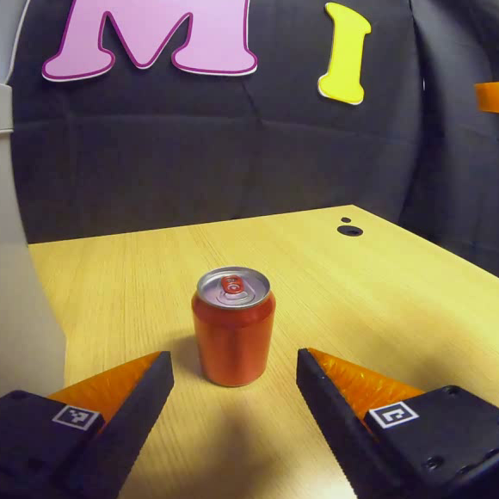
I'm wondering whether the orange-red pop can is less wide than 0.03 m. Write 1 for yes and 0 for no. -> 0
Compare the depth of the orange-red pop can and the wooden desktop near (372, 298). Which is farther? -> the wooden desktop
